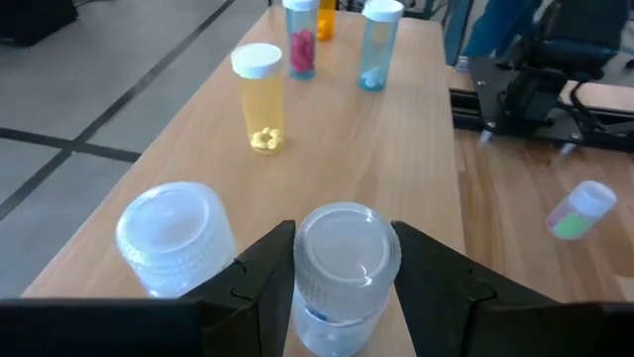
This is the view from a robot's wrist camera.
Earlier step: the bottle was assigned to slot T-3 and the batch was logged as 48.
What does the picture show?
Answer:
A black gripper is around a white-capped bottle at a wooden table, with several other capped bottles nearby, some with small colored items inside.
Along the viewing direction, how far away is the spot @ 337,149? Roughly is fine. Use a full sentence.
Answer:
The z-distance from the camera to the spot @ 337,149 is 19 centimetres.
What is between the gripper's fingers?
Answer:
A clear bottle with a white cap
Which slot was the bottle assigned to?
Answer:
The bottle was assigned to slot T-3.
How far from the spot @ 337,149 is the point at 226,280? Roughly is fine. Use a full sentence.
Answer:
The segment joining the point at 226,280 and the spot @ 337,149 has a length of 13 centimetres.
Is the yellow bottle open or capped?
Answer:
The yellow bottle is capped with a white lid.
